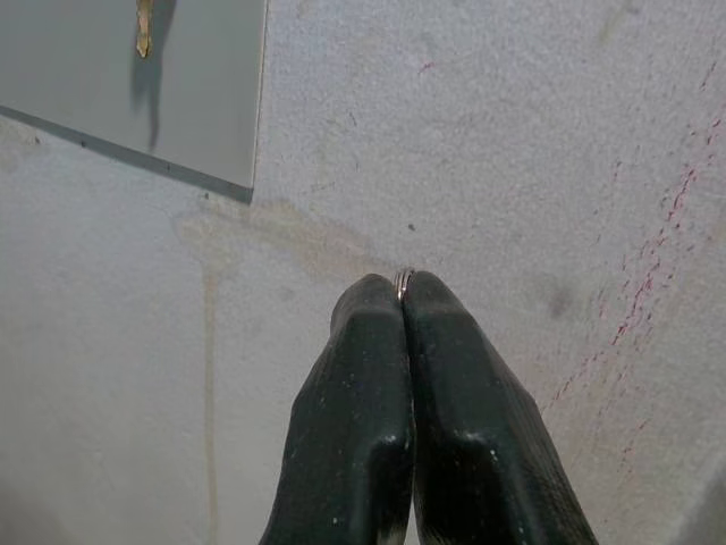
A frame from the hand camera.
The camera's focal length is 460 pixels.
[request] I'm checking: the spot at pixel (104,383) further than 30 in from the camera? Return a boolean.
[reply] false
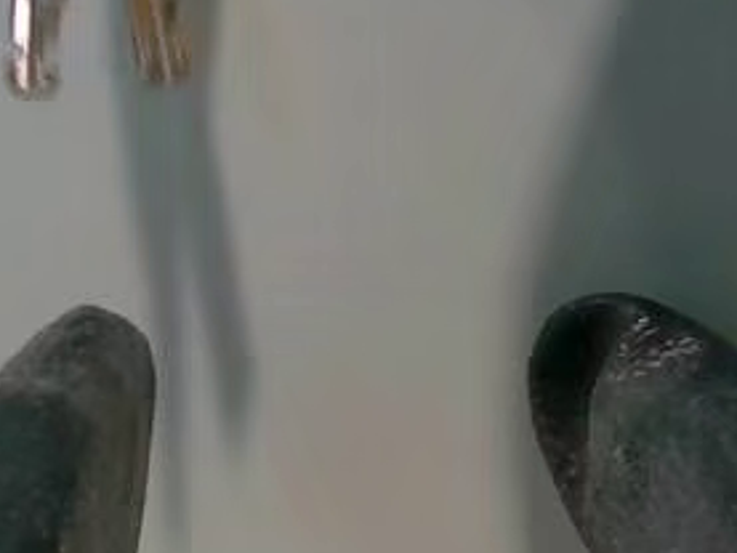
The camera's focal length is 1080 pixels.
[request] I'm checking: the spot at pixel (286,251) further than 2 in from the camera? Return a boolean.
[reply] true
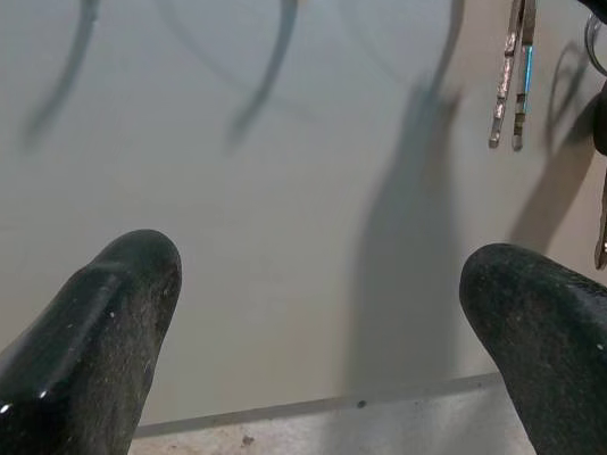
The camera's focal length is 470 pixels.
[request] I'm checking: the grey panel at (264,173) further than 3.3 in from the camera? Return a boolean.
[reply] true
